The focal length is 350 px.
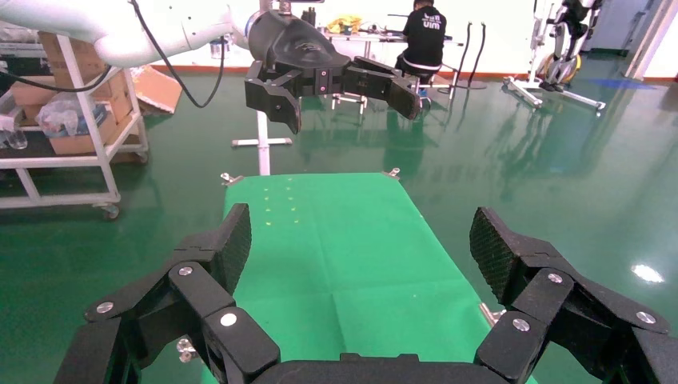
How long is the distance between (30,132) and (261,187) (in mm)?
1566

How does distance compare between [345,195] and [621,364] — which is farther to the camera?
[345,195]

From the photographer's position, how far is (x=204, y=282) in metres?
0.096

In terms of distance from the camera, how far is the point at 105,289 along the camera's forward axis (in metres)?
1.495

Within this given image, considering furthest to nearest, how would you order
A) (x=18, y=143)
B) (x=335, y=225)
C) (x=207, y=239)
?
1. (x=18, y=143)
2. (x=335, y=225)
3. (x=207, y=239)

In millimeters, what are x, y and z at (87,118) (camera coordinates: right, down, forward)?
(-1159, -356, 1578)

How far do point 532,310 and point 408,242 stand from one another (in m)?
0.891

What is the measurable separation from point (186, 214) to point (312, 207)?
1.195 meters

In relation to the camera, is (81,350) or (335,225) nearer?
(81,350)

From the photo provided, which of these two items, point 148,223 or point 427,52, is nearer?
point 148,223

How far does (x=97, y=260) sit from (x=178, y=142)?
1344mm

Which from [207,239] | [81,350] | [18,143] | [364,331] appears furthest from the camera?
[18,143]

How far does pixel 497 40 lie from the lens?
4463mm

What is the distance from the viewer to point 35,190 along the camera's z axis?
1781 millimetres

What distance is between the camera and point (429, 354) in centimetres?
66.7

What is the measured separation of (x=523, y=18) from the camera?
4.350m

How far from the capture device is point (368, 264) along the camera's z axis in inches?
35.03

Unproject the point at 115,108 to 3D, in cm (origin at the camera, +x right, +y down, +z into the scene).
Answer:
(-124.5, -48.2, 190.6)

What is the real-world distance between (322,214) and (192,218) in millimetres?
1180

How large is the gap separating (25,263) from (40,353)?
0.596 meters

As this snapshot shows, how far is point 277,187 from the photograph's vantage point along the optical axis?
1.201m

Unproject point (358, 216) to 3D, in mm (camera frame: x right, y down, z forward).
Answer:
(53, 63, 1067)

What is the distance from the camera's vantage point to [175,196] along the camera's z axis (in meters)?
2.132
